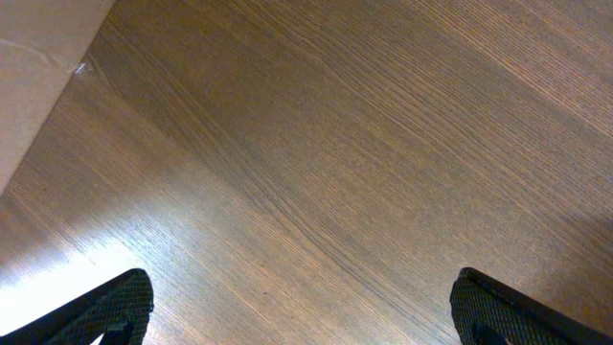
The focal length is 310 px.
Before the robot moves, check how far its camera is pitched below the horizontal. About 79 degrees.
